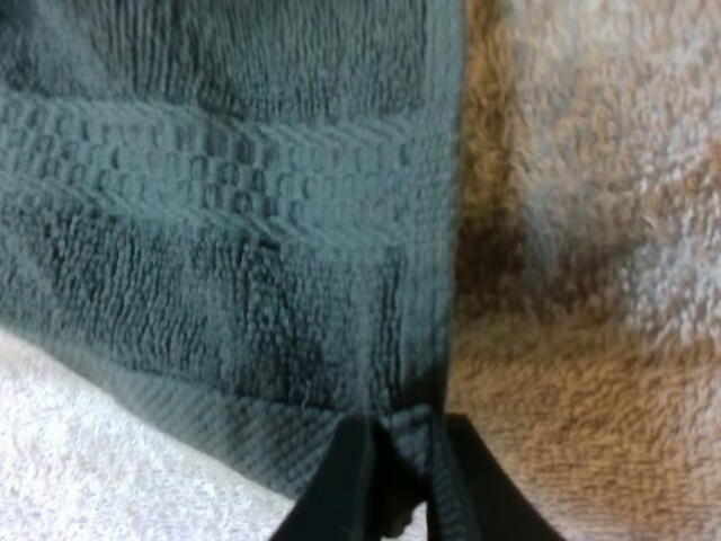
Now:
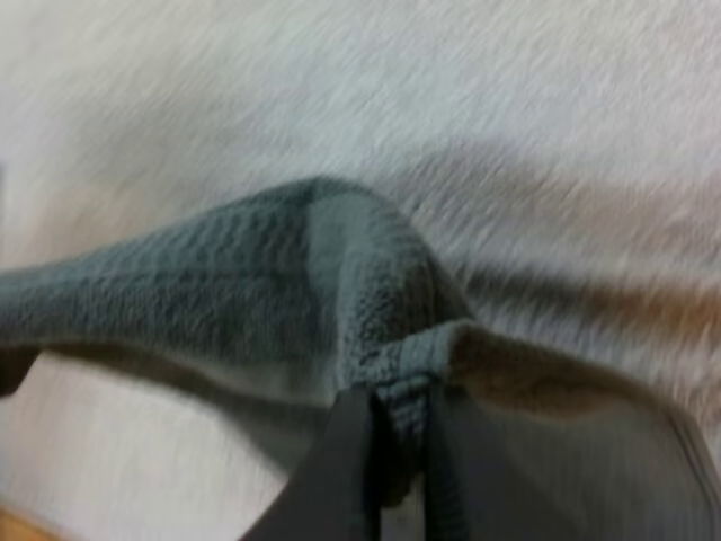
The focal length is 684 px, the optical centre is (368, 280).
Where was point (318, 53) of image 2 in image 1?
out of view
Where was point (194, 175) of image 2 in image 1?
out of view
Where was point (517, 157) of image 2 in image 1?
out of view
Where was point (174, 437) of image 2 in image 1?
out of view
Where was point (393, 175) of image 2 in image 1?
out of view
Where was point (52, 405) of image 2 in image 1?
out of view
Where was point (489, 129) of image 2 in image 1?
out of view
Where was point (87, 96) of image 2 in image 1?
out of view
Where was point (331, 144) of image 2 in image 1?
out of view
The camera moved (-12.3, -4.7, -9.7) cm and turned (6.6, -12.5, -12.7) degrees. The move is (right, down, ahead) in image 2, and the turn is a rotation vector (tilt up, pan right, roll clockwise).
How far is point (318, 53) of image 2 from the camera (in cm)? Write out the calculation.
In image 1: out of view, so can't triangulate
Estimated depth ≈ 38.7 cm
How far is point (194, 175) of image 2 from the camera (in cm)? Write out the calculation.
In image 1: out of view, so can't triangulate
Estimated depth ≈ 44.2 cm
